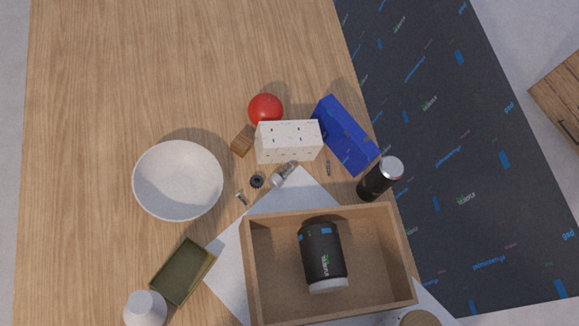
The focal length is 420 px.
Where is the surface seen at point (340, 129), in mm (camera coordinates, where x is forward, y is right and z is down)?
(894, 109, -71)

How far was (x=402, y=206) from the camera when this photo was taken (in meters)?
1.440

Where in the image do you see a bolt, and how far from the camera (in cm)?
[280, 176], 86.9 cm

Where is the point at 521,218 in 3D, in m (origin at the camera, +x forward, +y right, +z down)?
(0.963, 0.530, 0.128)

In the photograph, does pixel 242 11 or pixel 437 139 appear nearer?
pixel 242 11

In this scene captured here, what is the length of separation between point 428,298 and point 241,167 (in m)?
0.469

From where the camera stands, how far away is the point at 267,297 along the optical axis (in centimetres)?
78.7

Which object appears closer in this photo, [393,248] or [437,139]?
[393,248]

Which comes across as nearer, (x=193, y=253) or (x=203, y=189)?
(x=193, y=253)

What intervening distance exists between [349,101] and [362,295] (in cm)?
46.2

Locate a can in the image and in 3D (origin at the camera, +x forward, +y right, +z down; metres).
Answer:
(380,178), at (0.830, 0.179, 0.031)

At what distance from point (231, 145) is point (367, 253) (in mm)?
360

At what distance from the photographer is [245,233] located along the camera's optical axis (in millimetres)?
761

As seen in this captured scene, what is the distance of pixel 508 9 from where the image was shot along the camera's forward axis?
244.3cm

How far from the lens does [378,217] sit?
0.884 m

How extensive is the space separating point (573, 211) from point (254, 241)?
1729 mm

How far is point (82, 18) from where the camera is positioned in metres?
0.964

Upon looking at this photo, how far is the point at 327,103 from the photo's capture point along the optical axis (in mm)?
902

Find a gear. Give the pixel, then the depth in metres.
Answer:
(256, 184), 0.870 metres

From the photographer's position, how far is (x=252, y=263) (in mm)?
735

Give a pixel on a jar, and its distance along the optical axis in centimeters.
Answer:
[322, 257], 76.4 centimeters
